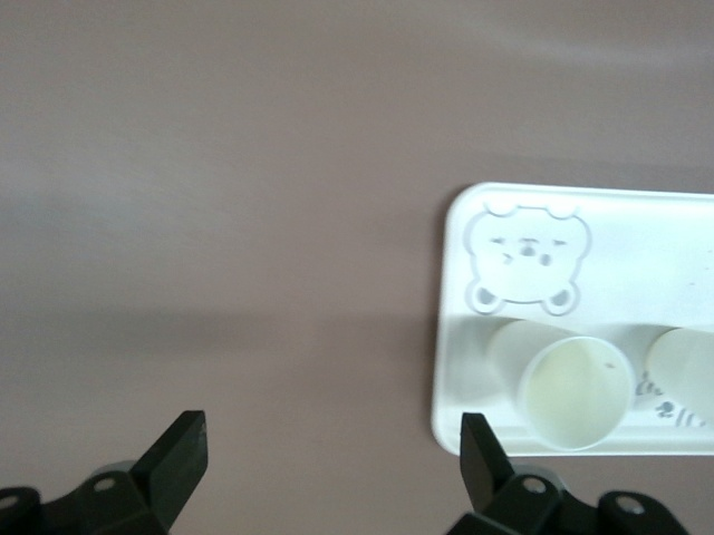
In this image, should the gripper shift left or right to narrow the gap between itself and the tray at [610, 264]? Answer: right
Looking from the cup at [681, 357] in the image, is the tray at [610, 264] up or down? Answer: up
With a forward move of 13 cm, do the fingertips end up short of where they'd be level with the tray at [610, 264]? (yes/no) Answer: yes
On which side of the gripper does the cup at [681, 357] appear in the picture, right or left? Answer: right
